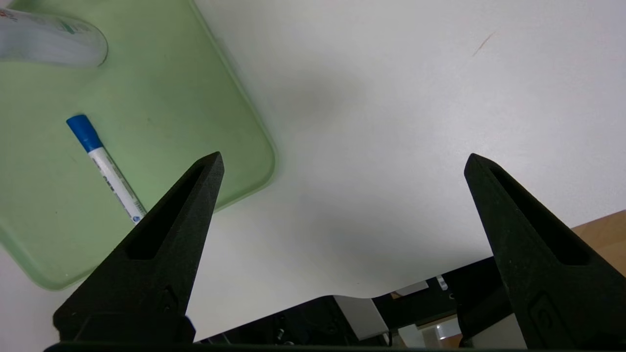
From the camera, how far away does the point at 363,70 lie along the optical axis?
0.923ft

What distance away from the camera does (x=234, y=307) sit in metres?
0.382

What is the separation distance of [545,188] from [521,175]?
2.5 cm

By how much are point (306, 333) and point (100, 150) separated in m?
0.400

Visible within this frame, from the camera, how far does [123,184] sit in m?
0.344

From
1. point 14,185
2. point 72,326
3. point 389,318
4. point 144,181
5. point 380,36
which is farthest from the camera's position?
point 389,318

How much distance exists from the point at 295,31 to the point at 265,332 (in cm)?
43.7

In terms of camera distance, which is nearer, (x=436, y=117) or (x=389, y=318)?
(x=436, y=117)

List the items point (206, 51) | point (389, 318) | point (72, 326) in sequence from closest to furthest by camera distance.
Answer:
point (72, 326) < point (206, 51) < point (389, 318)

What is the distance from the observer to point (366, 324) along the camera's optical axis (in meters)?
0.477

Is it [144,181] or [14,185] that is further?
[14,185]

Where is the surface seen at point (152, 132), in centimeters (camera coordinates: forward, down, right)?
(32.9, -4.7, -17.0)

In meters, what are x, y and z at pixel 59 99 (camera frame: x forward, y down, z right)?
(0.335, -0.085, -0.274)

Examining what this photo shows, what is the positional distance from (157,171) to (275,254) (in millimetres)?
156

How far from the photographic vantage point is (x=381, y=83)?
0.924 ft

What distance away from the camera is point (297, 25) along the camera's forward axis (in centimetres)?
27.9

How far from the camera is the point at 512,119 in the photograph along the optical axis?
27.3 centimetres

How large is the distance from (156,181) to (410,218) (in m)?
0.273

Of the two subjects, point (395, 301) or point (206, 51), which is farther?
point (395, 301)

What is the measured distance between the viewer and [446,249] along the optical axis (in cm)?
31.8

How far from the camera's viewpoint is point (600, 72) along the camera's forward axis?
252mm

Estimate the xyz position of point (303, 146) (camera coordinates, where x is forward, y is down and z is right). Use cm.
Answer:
(31.0, -3.0, -1.1)

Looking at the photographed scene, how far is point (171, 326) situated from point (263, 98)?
0.858 ft
